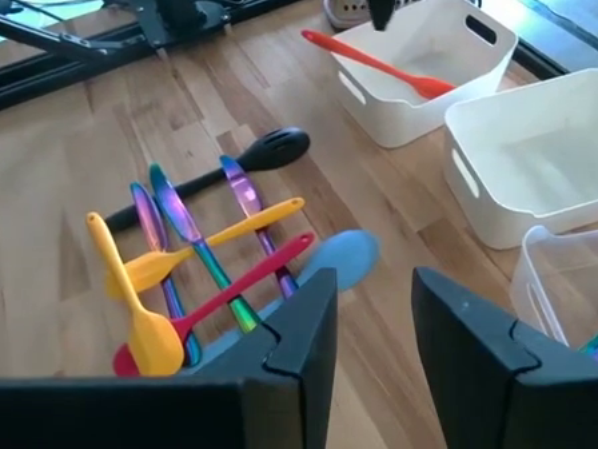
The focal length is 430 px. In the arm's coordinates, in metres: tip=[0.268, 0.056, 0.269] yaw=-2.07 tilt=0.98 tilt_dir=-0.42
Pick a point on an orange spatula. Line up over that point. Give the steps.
Orange spatula: at (374, 60)
Going straight down, the gripper lands at: (394, 437)
Gap right in the image ≈ 0.005 m (measured in the arm's xy plane; from this camera angle, the point appears left of the landing spot)
Gap up in the image ≈ 0.380 m
Image right, in the arm's axes = (cos(yaw), sin(yaw)) = (cos(-2.07), sin(-2.07)) = (-0.479, -0.878)
Image up, in the arm's axes = (-sin(yaw), cos(yaw)) = (0.878, -0.479)
Move = gap right × image right + gap up × image up = 0.005 × (-0.479, -0.878) + 0.380 × (0.878, -0.479) = (0.331, -0.186) m
New position = tip + move = (0.268, 0.056) + (0.331, -0.186) = (0.599, -0.130) m
Distance to move = √(0.331² + (-0.186)²) = 0.380 m
Already lined up (within 0.02 m)? 0.380 ≥ 0.02, so no
